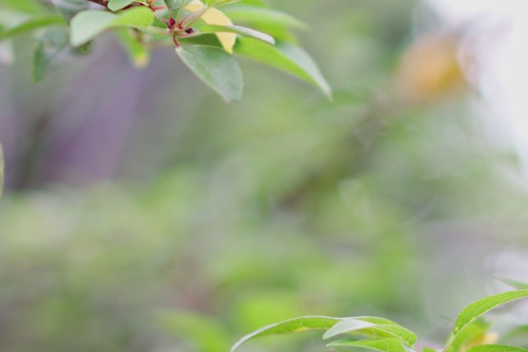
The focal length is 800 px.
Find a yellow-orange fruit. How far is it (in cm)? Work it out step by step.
Location: (431, 69)
Edge pixels: (404, 98), (458, 41)
Apparent span = √((458 − 404)² + (98 − 41)²) = 79 px
Actual span ≈ 3.1 cm
Distance from the camera = focal length × actual span / apparent span = 800 × 3.1 / 79 = 31.4 cm
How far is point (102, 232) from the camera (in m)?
0.38
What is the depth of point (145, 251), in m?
0.36
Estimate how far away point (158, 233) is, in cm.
35.6
